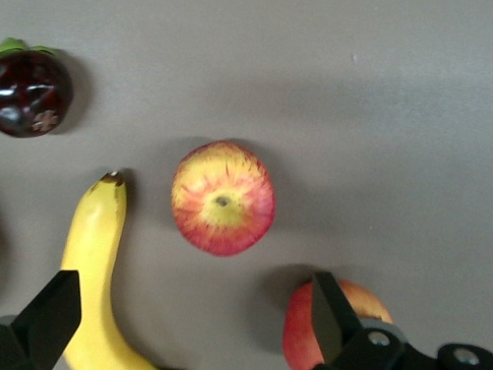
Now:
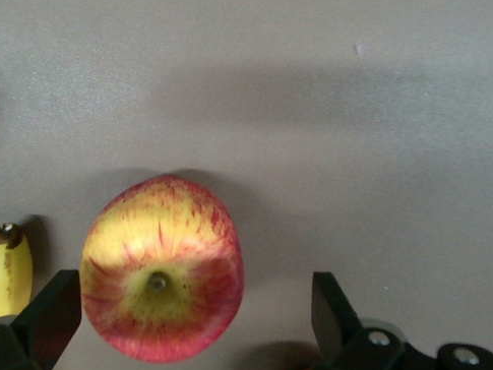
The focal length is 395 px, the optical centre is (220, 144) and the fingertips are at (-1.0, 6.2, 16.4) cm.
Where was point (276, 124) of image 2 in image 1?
[296, 109]
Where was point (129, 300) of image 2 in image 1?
[205, 212]
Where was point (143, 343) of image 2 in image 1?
[213, 239]
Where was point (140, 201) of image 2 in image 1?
[212, 152]
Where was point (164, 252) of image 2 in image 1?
[229, 181]
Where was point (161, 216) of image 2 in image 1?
[226, 159]
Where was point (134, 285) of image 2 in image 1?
[209, 202]
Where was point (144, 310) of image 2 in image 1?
[214, 219]
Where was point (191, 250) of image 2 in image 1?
[245, 181]
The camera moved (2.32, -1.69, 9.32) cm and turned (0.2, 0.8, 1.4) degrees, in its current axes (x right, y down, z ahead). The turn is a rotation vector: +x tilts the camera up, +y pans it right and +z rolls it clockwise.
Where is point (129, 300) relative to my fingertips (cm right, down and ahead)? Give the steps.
In image 1: (205, 212)
Lens distortion: small
With the camera's turn undone = (205, 212) rotated by (-0.2, -0.8, -1.4) degrees = (201, 214)
Parallax in y = 214 - 300 = -86 px
Pixels from centre = 214 - 144 = 70 px
Depth = (focal length * move down - pixels from centre * move ahead) / parallax = (395 * (-1.69) - 70 * 9.32) / (-86) = (-667.55 - 652.4) / (-86) = -1319.95 / (-86) = 15.3 cm
Right of the camera = (x - centre x) * depth / focal length = (129 - 220) * 15.3 / 395 = -3.5 cm
Down from the camera = (y - centre y) * depth / focal length = (300 - 144) * 15.3 / 395 = 6.0 cm
From the fingertips = (right, down, depth) - fingertips = (-3.5, 6.0, 15.3) - (-1.0, 6.2, 16.4) = (-2.5, -0.2, -1.1) cm
If I closed now, would that point be between the fingertips? maybe
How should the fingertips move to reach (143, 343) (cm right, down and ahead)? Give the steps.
In image 1: (213, 239)
Lens distortion: small
With the camera's turn undone = (213, 239) rotated by (-0.2, -0.8, -1.4) degrees = (210, 241)
Parallax in y = 241 - 343 = -102 px
Pixels from centre = 241 - 144 = 97 px
Depth = (focal length * move down - pixels from centre * move ahead) / parallax = (395 * (-1.69) - 97 * 9.32) / (-102) = (-667.55 - 904.04) / (-102) = -1571.59 / (-102) = 15.4 cm
Right of the camera = (x - centre x) * depth / focal length = (143 - 220) * 15.4 / 395 = -3.0 cm
Down from the camera = (y - centre y) * depth / focal length = (343 - 144) * 15.4 / 395 = 7.8 cm
From the fingertips = (right, down, depth) - fingertips = (-3.0, 7.8, 15.4) - (-1.0, 6.2, 16.4) = (-2.0, 1.6, -1.0) cm
If I closed now, would that point be between the fingertips? maybe
